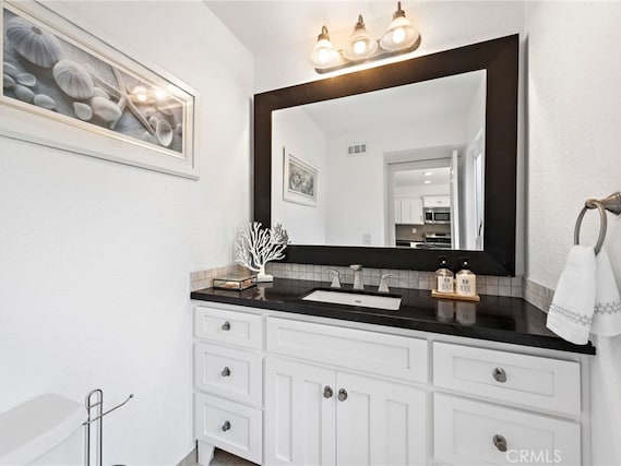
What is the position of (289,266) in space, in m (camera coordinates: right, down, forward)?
(-0.14, 0.22, 1.86)

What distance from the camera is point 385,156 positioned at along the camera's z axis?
1638mm

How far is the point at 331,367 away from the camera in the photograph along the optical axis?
1138 millimetres

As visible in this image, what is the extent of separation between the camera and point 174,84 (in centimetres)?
129

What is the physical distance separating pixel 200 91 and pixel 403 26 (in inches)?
43.2

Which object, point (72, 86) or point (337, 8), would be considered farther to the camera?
point (337, 8)

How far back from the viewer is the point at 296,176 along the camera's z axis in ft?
6.00

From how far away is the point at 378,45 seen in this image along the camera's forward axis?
5.23ft

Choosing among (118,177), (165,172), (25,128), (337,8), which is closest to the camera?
(25,128)

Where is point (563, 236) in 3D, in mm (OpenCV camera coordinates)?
(859, 11, 1014)

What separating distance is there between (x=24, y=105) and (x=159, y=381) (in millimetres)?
1146

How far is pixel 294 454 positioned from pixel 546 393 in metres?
0.95

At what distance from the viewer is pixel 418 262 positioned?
155 cm

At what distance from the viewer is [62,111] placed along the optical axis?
869mm

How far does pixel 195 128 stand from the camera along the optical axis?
140cm

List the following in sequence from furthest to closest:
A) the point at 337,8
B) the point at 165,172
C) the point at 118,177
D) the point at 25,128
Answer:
the point at 337,8 > the point at 165,172 > the point at 118,177 > the point at 25,128

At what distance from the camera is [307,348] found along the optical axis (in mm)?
1171

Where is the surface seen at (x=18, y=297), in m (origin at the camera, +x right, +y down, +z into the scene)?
(-0.85, 0.19, 0.78)

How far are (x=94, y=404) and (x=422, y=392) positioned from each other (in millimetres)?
1127

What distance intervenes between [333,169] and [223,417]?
145 centimetres

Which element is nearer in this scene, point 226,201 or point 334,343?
point 334,343

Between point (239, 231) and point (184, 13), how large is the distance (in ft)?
3.83

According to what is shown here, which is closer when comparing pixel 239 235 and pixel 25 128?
pixel 25 128
